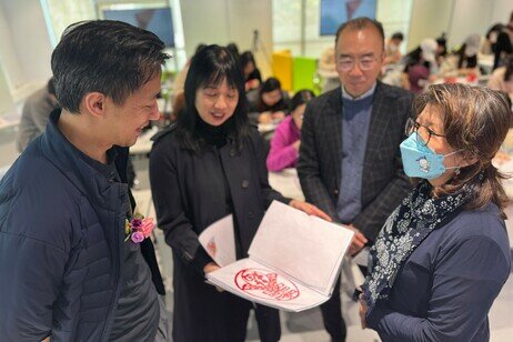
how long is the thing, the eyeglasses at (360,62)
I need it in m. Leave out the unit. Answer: 0.14
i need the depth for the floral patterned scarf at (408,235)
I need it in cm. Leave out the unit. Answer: 132
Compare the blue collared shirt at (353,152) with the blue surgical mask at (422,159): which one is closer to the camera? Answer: blue surgical mask
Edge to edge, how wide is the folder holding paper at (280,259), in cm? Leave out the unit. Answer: 34
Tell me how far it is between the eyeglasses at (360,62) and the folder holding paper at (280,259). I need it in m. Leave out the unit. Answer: 0.75
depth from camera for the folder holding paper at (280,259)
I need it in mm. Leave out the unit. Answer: 1591
